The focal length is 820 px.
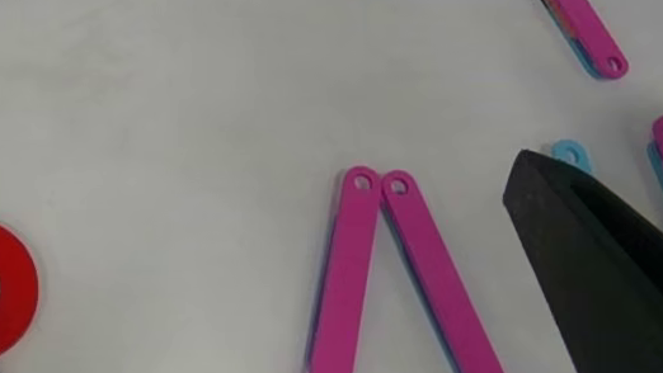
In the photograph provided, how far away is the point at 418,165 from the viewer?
18.81 inches

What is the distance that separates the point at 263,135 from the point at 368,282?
96 mm

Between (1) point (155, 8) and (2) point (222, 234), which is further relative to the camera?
(1) point (155, 8)

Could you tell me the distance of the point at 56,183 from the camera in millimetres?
391

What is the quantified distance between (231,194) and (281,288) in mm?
55

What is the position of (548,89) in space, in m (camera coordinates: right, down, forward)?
(0.124, -0.058, 0.536)

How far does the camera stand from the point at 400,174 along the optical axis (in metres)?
0.46

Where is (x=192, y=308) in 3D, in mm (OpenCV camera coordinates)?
(-67, 59, 392)

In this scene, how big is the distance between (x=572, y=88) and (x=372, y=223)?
181 millimetres

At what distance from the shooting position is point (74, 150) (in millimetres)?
403

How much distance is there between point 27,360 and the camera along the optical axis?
35.1 cm

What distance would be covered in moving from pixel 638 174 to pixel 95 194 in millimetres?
320

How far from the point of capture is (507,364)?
44.3 centimetres

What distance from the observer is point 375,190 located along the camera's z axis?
0.44 metres

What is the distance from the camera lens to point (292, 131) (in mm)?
457

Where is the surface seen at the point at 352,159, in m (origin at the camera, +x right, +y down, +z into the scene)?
(0.009, -0.015, 0.464)

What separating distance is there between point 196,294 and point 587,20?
309 millimetres

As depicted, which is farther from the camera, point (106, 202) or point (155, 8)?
point (155, 8)

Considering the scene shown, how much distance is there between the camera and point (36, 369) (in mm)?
351

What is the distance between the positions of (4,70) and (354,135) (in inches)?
7.67
